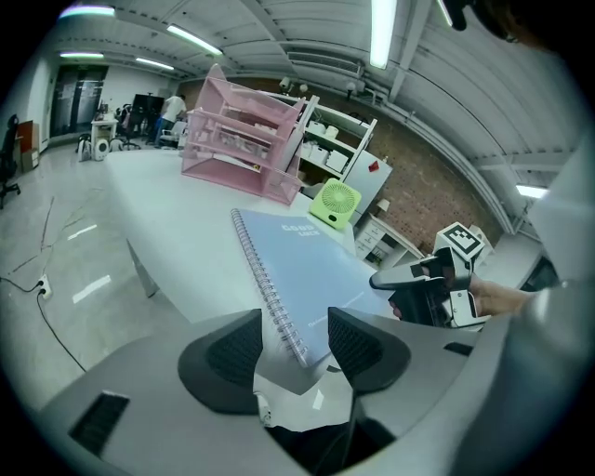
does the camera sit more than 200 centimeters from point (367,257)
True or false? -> true
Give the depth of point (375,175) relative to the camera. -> roughly 178.7 centimeters
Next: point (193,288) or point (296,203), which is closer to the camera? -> point (193,288)
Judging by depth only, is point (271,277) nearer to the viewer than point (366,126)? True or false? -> true
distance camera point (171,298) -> roughly 9.4 centimeters
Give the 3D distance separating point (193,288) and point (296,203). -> roughly 41.3 centimeters
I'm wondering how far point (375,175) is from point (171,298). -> roughly 233.7 centimeters
